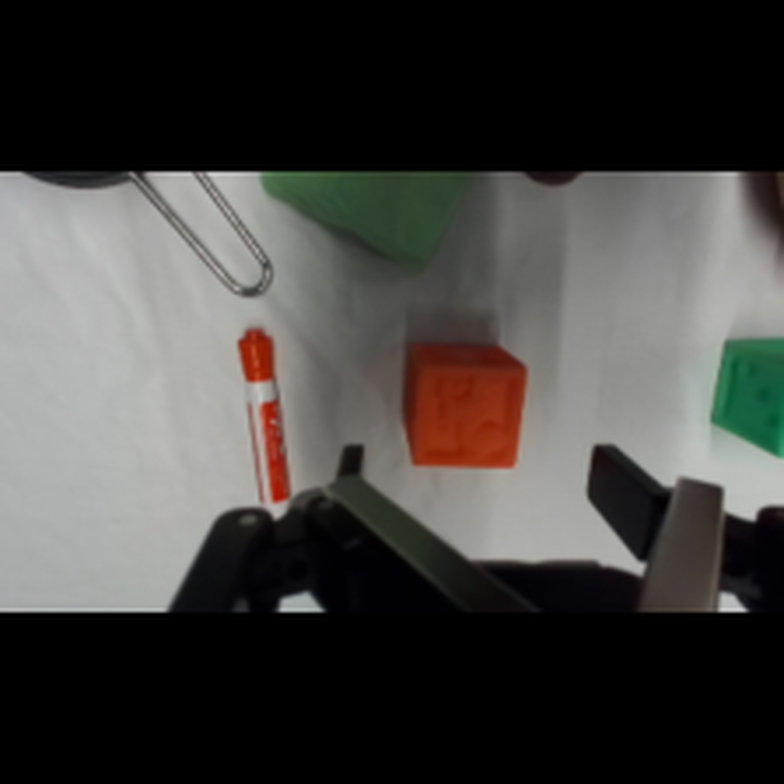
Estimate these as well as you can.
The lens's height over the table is 0.250 m.
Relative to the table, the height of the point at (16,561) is 0.000 m.
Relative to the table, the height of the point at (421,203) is 0.021 m.
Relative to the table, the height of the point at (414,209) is 0.021 m.
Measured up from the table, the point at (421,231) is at 0.017 m.
